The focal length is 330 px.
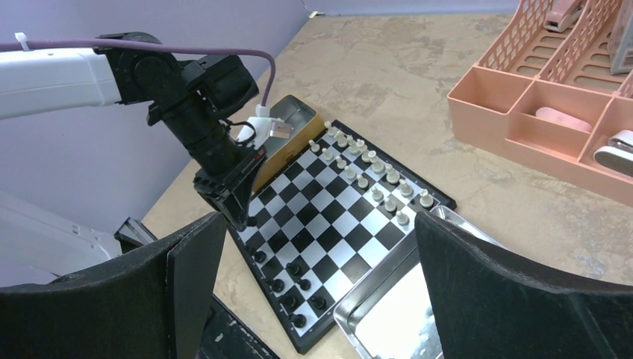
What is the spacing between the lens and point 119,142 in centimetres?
69.1

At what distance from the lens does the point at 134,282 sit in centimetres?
7.8

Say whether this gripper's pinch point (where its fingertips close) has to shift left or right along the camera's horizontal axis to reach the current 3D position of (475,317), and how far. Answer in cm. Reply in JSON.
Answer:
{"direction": "right", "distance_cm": 4.5}

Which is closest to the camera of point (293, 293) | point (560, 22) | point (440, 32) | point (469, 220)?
point (469, 220)

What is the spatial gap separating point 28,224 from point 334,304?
0.37 meters

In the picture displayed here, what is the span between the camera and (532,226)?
0.39 m

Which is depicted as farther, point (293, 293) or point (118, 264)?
point (293, 293)

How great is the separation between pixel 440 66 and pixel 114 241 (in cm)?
60.8

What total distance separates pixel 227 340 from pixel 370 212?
11.14 inches

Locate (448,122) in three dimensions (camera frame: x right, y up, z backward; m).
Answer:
(0.202, 0.100, -0.519)

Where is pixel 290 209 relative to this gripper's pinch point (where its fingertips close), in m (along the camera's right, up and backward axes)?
(-0.051, -0.025, -0.392)

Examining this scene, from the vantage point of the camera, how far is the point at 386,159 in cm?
51.3

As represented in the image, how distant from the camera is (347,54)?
737mm

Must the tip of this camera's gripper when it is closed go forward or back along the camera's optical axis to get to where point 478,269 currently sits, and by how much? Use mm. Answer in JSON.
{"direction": "back", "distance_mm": 61}

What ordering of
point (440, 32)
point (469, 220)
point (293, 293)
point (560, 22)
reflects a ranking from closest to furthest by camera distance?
1. point (469, 220)
2. point (293, 293)
3. point (560, 22)
4. point (440, 32)

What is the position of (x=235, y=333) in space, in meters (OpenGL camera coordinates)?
(-0.128, -0.219, -0.475)

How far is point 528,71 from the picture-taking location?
0.50 meters

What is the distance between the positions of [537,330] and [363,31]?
80.5cm

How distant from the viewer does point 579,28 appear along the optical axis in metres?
0.41

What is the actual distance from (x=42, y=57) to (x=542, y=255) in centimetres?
54.9

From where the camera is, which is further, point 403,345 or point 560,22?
point 560,22

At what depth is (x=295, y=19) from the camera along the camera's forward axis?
3.038ft

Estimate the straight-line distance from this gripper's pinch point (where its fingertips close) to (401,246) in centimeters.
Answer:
29.8

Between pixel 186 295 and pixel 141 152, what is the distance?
729 mm

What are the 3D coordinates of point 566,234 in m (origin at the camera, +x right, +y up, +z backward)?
(0.280, -0.057, -0.367)

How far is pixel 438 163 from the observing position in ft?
1.60

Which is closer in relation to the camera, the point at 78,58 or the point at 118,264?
the point at 118,264
